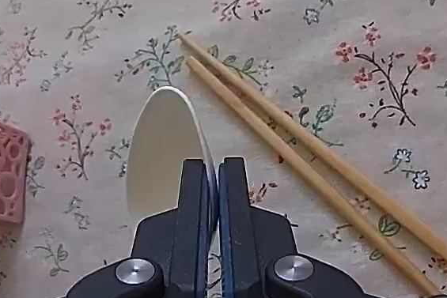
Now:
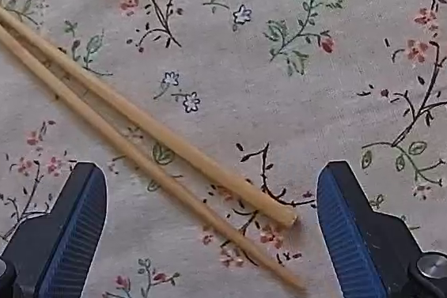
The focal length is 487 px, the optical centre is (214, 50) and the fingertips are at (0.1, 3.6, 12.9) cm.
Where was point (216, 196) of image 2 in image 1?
[435, 268]
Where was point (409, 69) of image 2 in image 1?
out of view
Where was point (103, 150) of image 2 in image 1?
[328, 217]
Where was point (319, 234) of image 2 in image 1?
out of view
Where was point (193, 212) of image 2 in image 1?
[412, 281]
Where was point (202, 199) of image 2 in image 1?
[421, 270]
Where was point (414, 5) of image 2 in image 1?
out of view
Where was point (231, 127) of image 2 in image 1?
out of view
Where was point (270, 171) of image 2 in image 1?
out of view
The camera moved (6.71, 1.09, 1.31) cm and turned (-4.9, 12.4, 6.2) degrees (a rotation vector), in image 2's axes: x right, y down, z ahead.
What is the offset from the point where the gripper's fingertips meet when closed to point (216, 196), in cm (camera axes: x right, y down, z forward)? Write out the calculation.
Match in image 1: (435, 268)
Lens distortion: too large to triangulate
Estimated depth ≈ 20.7 cm
Right of the camera ≈ 0.1 cm
Down from the camera ≈ 6.4 cm
Offset = (right, down, depth) - fingertips = (0.1, 6.4, 20.7) - (0.1, 3.6, 12.9) = (0.0, 2.8, 7.8) cm
Would the fingertips close on that exact spot? no
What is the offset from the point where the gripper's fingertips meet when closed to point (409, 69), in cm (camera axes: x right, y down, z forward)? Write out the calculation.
Match in image 1: out of view, so can't triangulate
Estimated depth ≈ 19.6 cm
Right of the camera ≈ 8.3 cm
Down from the camera ≈ 0.8 cm
Offset = (right, down, depth) - fingertips = (8.3, 0.8, 19.6) - (0.1, 3.6, 12.9) = (8.2, -2.8, 6.7) cm
Would the fingertips close on that exact spot? no
